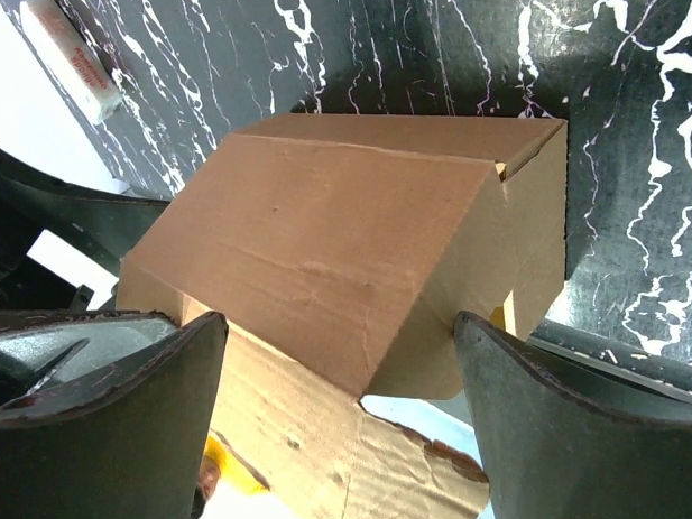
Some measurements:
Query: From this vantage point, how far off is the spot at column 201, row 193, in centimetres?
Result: ~23.6 cm.
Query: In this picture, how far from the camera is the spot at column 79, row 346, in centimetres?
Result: ~18.4 cm.
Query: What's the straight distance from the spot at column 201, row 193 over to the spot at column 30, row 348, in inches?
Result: ~4.2 in.
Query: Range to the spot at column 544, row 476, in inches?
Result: ~3.3 in.
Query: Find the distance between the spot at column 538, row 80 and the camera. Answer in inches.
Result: ~6.9 in.
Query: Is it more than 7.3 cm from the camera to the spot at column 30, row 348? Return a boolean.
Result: True
